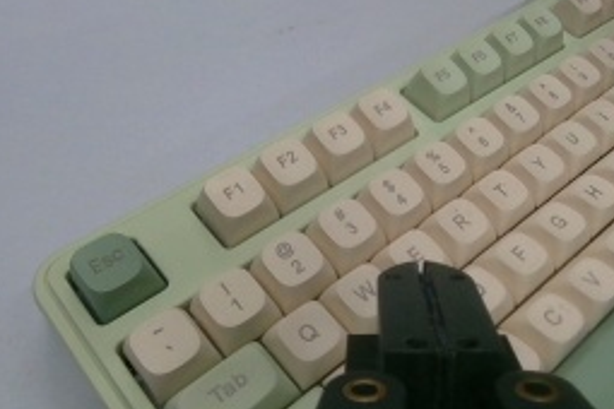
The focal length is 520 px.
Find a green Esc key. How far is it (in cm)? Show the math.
Location: (116, 277)
Edges: (94, 242), (133, 306)
Apparent span = sqrt((133 - 94)**2 + (306 - 242)**2) = 75 px
Actual span ~ 1.9 cm
Depth = focal length * actual span / apparent span = 520 * 1.9 / 75 = 13.2 cm
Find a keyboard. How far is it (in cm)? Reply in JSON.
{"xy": [574, 162], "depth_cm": 17.4}
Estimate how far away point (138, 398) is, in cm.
12.4
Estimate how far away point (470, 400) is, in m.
0.076
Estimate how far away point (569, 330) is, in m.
0.137
